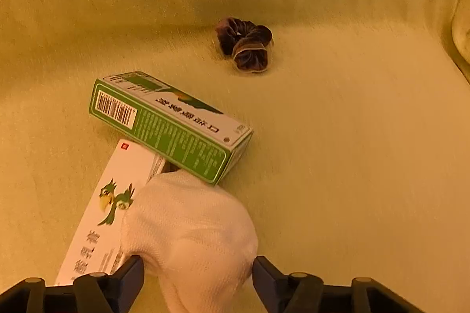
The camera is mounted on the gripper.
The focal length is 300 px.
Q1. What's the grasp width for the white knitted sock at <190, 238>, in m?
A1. about 0.07 m

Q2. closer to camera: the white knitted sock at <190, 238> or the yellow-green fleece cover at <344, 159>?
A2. the white knitted sock

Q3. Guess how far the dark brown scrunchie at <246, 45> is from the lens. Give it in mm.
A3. about 245 mm

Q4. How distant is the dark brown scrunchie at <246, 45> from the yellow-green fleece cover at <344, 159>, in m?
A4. about 0.14 m

